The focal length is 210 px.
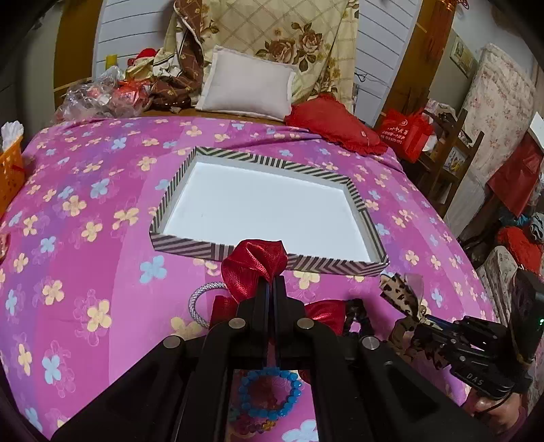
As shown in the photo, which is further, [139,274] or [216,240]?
[216,240]

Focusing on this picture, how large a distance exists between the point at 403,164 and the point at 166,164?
1270 millimetres

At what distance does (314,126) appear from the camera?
27.38 inches

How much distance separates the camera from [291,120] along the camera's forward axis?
762 mm

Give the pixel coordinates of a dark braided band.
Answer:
(355, 316)

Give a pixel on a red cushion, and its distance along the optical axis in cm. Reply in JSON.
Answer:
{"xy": [335, 128], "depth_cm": 68.3}

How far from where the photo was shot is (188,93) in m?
0.663

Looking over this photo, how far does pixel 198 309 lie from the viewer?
203mm

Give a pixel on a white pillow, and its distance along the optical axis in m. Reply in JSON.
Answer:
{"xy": [248, 87], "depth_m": 0.728}

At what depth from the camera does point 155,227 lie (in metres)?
0.227

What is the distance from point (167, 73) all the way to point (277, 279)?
90.3cm

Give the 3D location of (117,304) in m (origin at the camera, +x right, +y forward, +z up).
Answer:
(-0.172, 0.174, -0.085)

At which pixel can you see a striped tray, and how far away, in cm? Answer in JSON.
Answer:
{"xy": [185, 247], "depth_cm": 22.7}

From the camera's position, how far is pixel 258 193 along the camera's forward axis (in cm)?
36.0

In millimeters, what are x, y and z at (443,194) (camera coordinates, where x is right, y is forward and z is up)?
(1195, 1079, 237)

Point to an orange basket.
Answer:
[10,170]

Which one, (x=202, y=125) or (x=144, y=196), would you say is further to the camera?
(x=202, y=125)

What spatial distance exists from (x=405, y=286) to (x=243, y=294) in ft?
0.567

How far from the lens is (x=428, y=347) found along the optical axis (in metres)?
0.141

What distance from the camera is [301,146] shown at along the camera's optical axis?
1.871 feet

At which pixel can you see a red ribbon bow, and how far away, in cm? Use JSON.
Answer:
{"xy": [253, 265], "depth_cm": 11.6}

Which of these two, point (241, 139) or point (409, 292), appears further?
point (241, 139)

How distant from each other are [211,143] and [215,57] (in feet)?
2.099
